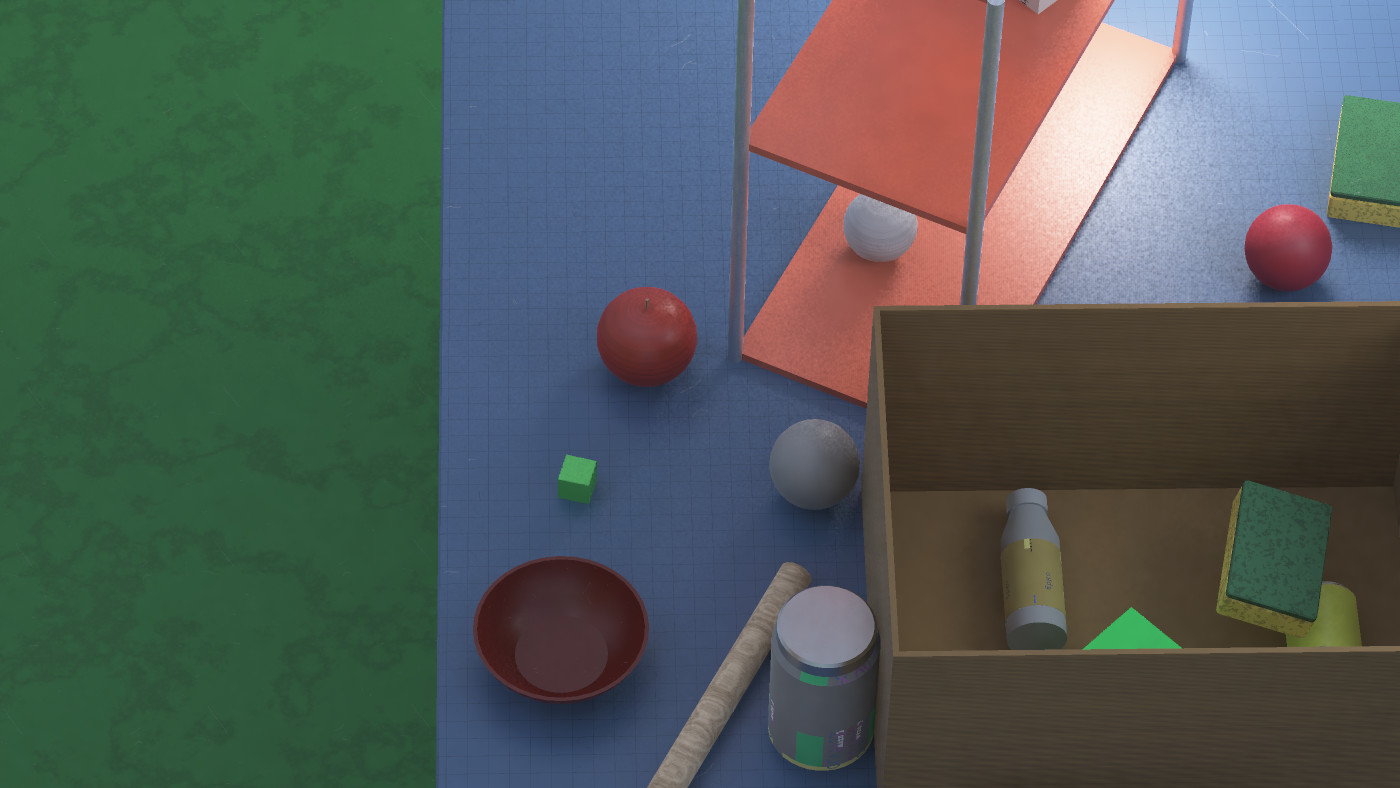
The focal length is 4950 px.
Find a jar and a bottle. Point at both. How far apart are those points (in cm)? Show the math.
Jar: at (823, 678), depth ≈ 343.6 cm
Bottle: at (1032, 575), depth ≈ 357.8 cm
Gap across the image ≈ 16.8 cm
Depth gap = 357.8 − 343.6 = 14.2 cm
Straight-line distance = √(gap across the image² + depth gap²) = √(16.8² + 14.2²) = 22.0 cm
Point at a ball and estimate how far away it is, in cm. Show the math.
Pixel: (878, 229)
Opposite edges: (844, 219), (910, 244)
Size in pixels = √((910 − 844)² + (244 − 219)²) = 71 px
Real size ≈ 5.4 cm
Distance = focal length × real size / size in pixels = 4950 × 5.4 / 71 = 376.5 cm
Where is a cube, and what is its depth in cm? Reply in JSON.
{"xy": [577, 479], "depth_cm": 365.3}
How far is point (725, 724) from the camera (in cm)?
354.0
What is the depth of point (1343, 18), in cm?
397.1
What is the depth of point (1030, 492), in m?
3.632
